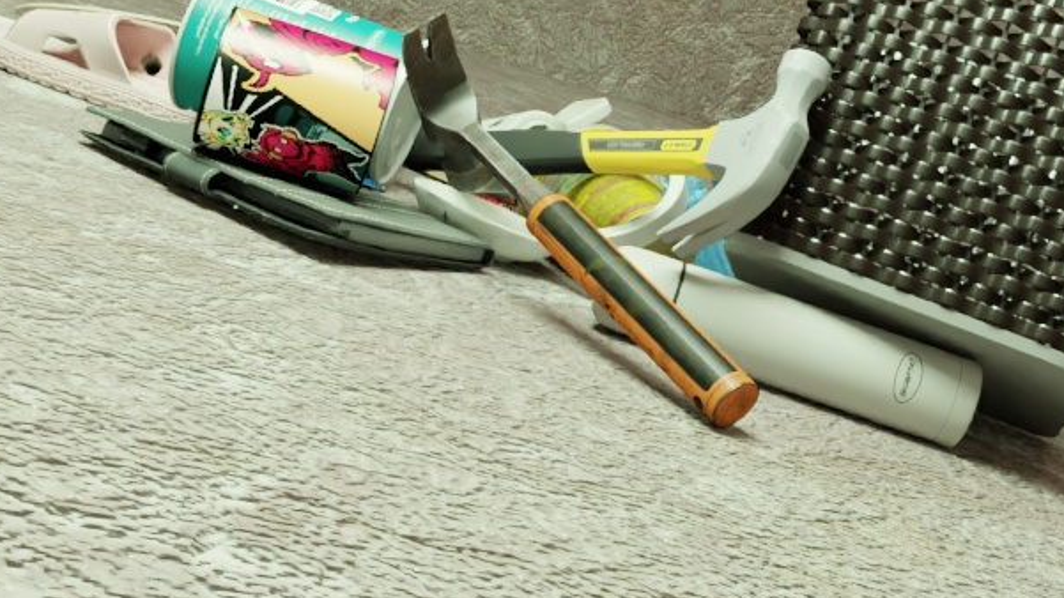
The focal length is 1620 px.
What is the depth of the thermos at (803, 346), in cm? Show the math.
Edges: (624, 253), (982, 375)
Real size across the view ≈ 21.9 cm
Size in the image = √((982 - 624)² + (375 - 253)²) = 378 px
Depth = focal length · real size / size in the image = 1620 · 21.9 / 378 = 93.9 cm
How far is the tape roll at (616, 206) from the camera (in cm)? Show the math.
Edges: (543, 180), (685, 180)
Real size across the view ≈ 9.0 cm
Size in the image = 685 - 543 = 142 px
Depth = focal length · real size / size in the image = 1620 · 9.0 / 142 = 102.7 cm
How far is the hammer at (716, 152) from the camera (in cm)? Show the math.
Edges: (517, 160), (832, 72)
Real size across the view ≈ 20.3 cm
Size in the image = √((832 - 517)² + (160 - 72)²) = 327 px
Depth = focal length · real size / size in the image = 1620 · 20.3 / 327 = 100.6 cm
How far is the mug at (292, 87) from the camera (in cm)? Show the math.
Edges: (213, 68), (418, 131)
Real size across the view ≈ 12.5 cm
Size in the image = √((418 - 213)² + (131 - 68)²) = 214 px
Depth = focal length · real size / size in the image = 1620 · 12.5 / 214 = 94.6 cm
